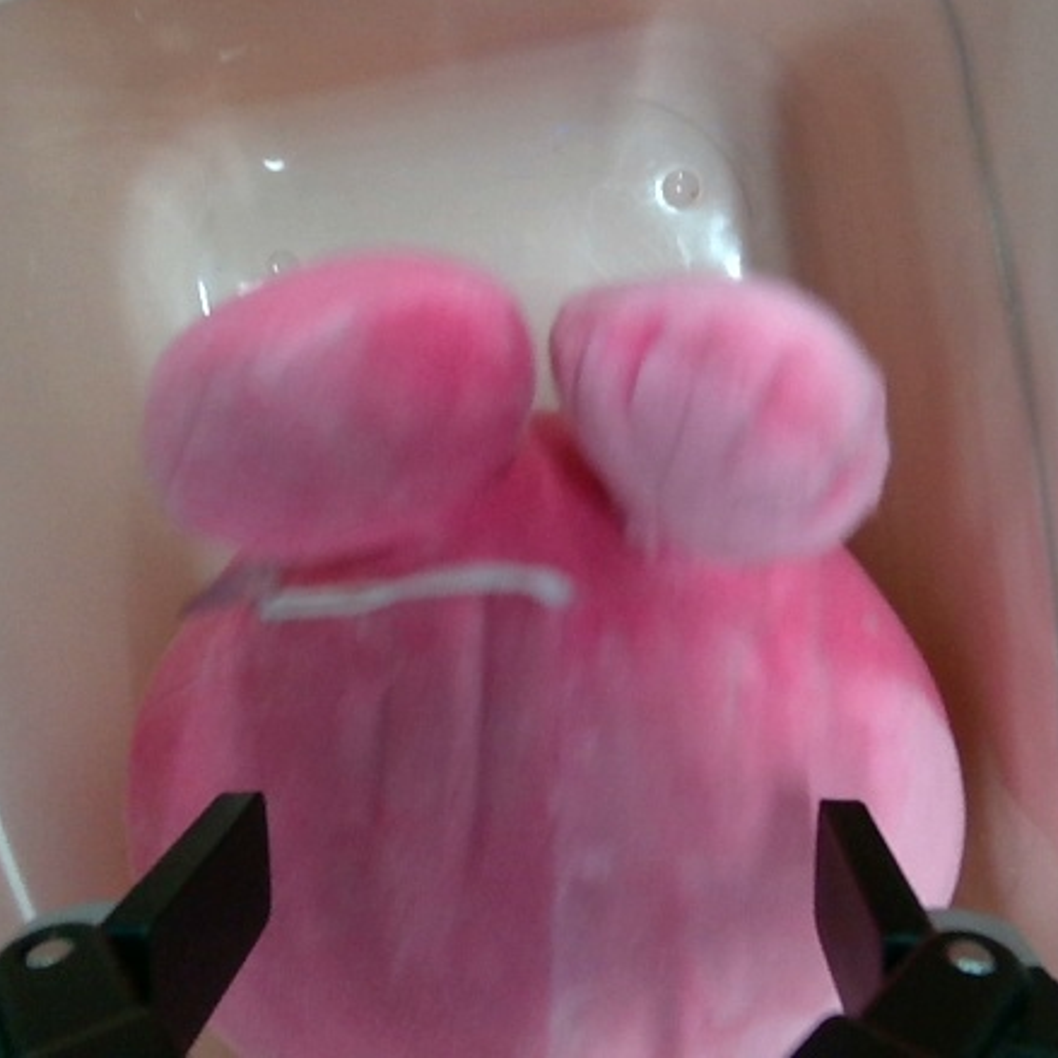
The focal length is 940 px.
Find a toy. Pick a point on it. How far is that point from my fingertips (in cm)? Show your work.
Where the fingertips would meet: at (551, 823), depth ~ 16.4 cm
Toy: at (545, 671), depth ~ 17.0 cm
Forward = object depth - fingertip depth = 17.0 - 16.4 = 0.6 cm
Right of the fingertips ~ -0.1 cm
Down from the fingertips ~ -2.5 cm
Straight-line distance = sqrt(forward**2 + right**2 + down**2) = sqrt(0.6**2 + (-0.1)**2 + (-2.5)**2) = 2.6 cm
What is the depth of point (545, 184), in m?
0.259
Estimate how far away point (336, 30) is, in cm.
23.7
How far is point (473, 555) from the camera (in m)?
0.175
